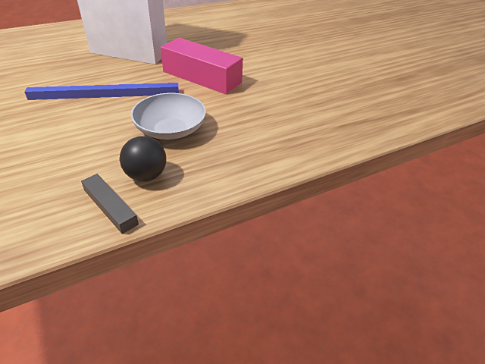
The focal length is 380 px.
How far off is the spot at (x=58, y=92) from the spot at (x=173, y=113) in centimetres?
15
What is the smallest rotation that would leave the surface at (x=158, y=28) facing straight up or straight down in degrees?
90
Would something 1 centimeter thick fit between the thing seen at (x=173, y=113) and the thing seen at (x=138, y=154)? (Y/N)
Y
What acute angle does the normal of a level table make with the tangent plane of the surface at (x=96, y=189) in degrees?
89
